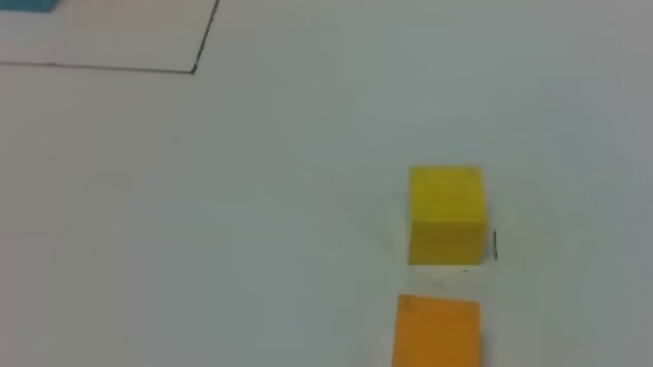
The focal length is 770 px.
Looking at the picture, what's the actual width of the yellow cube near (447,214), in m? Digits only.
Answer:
0.041
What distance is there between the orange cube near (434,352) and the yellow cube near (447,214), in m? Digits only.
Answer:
0.082
